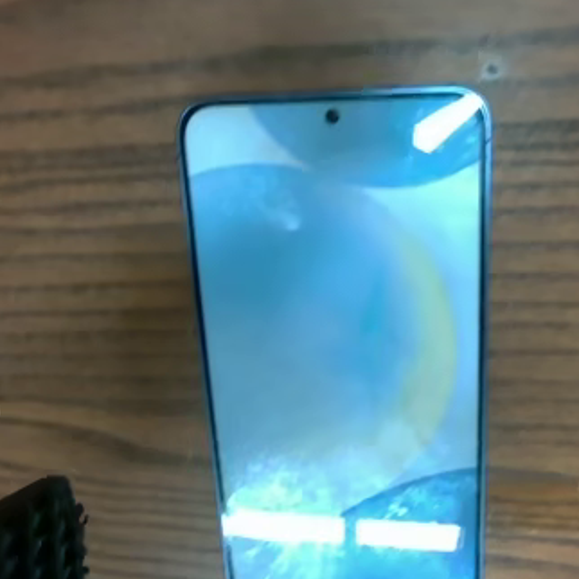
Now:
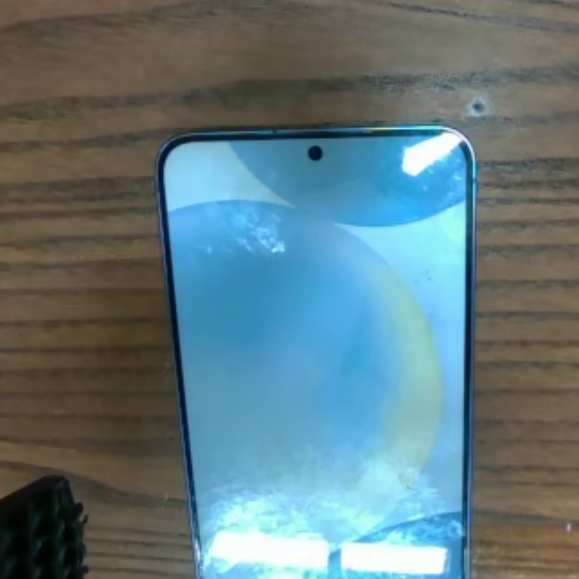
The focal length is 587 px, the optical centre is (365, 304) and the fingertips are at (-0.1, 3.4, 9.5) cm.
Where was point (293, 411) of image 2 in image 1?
[312, 373]
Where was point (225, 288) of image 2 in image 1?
[246, 251]
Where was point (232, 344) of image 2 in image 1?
[253, 308]
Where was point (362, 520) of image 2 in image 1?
[379, 477]
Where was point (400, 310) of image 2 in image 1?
[415, 272]
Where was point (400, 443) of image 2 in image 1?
[415, 402]
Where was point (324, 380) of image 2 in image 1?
[342, 346]
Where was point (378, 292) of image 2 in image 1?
[395, 255]
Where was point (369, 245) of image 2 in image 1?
[386, 208]
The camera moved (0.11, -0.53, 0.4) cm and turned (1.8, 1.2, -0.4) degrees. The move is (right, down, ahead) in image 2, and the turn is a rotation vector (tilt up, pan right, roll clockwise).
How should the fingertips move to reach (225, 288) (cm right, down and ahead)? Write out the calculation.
Same point in image 1: (246, 251)
Lens distortion: small
With the camera's turn undone = (246, 251) rotated by (-1.8, -1.2, 0.4) degrees = (234, 268)
Disparity in y = 268 − 288 = -20 px
Pixels from centre = 268 − 304 = -36 px
Depth = (focal length × move down − pixels from centre × move ahead) ÷ disparity = (587 × (-0.53) − (-36) × 0.4) ÷ (-20) = (-311.11 − (-14.4)) ÷ (-20) = -296.71 ÷ (-20) = 14.8 cm
Right of the camera = (x − centre x) × depth ÷ focal length = (225 − 365) × 14.8 ÷ 587 = -3.5 cm
Down from the camera = (y − centre y) × depth ÷ focal length = (288 − 304) × 14.8 ÷ 587 = -0.4 cm
Offset = (right, down, depth) − fingertips = (-3.5, -0.4, 14.8) − (-0.1, 3.4, 9.5) = (-3.4, -3.8, 5.3) cm
Would the fingertips close on that exact spot? no
